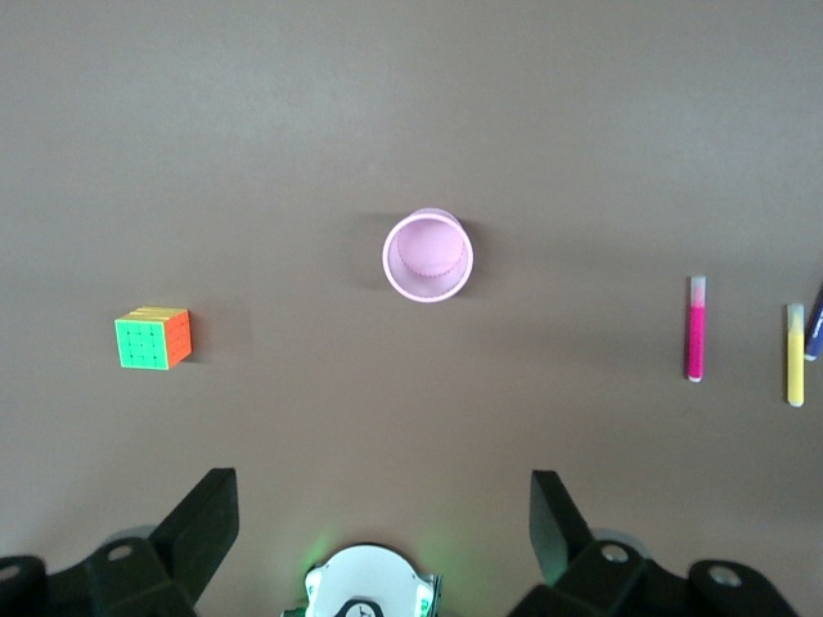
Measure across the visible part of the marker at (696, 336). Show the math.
True size ≈ 13.0 cm
Edge pixels: (694, 382), (699, 277)
Apparent size = √((699 - 694)² + (382 - 277)²) = 105 px
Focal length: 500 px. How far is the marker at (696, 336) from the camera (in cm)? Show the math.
Distance = focal length × true size / apparent size = 500 × 13.0 / 105 = 61.9 cm
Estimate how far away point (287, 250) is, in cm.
60.0
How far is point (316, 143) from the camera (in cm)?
56.4
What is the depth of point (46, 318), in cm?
64.2
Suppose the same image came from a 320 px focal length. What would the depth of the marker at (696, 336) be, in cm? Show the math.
Distance = focal length × true size / apparent size = 320 × 13.0 / 105 = 39.6 cm
